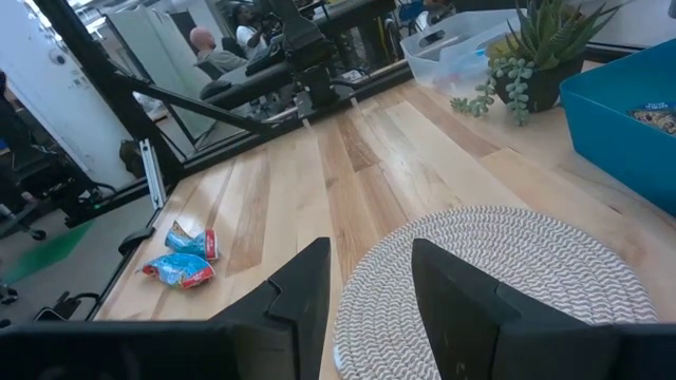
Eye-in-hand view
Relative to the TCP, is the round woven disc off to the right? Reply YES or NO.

YES.

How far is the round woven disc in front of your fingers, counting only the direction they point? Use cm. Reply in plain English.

12.5 centimetres.

